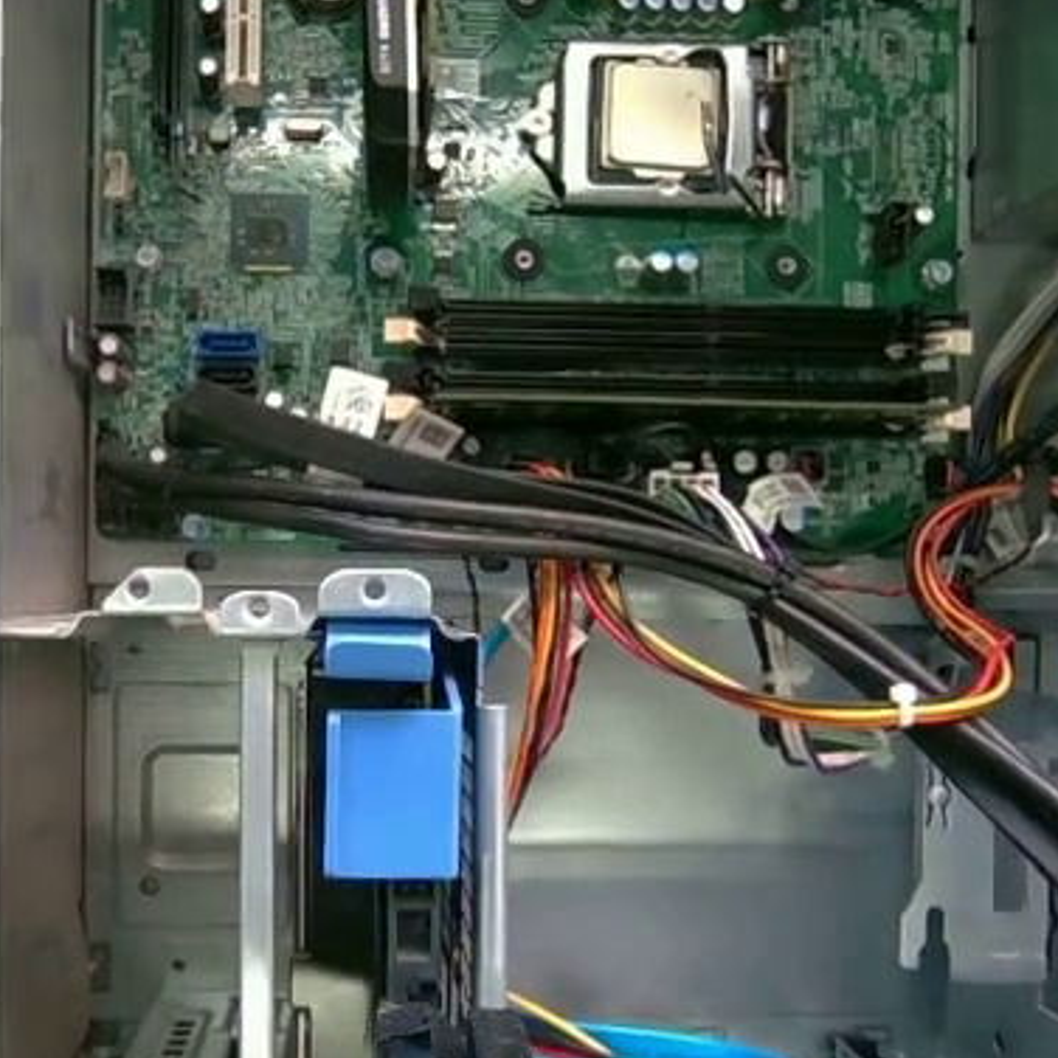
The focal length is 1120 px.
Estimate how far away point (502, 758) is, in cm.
18.6
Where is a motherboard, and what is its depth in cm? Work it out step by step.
Position in the image: (595, 201)
Endpoints: (94, 233), (960, 233)
Size in pixels = 960 - 94 = 866 px
True size ≈ 24.9 cm
Distance = focal length × true size / size in pixels = 1120 × 24.9 / 866 = 32.2 cm
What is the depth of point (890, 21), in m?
0.320
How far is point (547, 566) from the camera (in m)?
0.261
